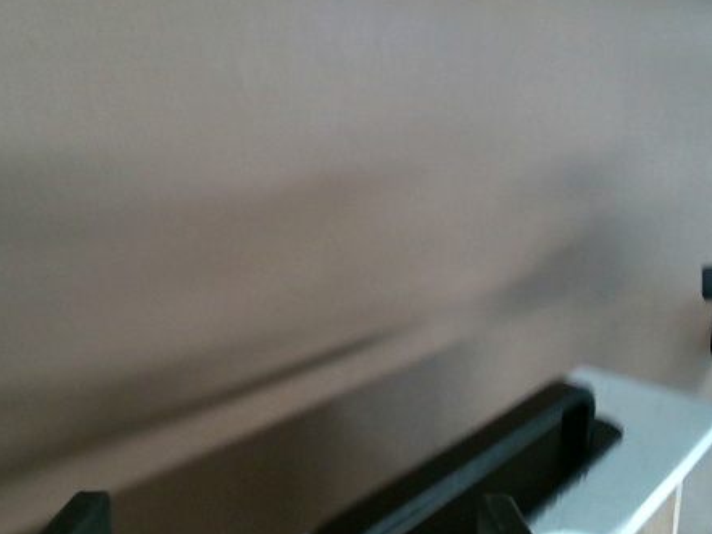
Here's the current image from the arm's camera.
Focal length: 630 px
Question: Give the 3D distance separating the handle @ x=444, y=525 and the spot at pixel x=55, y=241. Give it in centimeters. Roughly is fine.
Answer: 19 cm

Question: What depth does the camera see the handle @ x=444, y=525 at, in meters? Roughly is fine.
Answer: 0.24 m

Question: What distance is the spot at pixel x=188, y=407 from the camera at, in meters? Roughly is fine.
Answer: 0.30 m

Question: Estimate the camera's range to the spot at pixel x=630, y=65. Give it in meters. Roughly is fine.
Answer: 0.59 m

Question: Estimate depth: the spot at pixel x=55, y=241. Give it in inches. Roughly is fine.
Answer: 10 in

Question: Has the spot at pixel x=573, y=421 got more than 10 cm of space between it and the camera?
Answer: yes

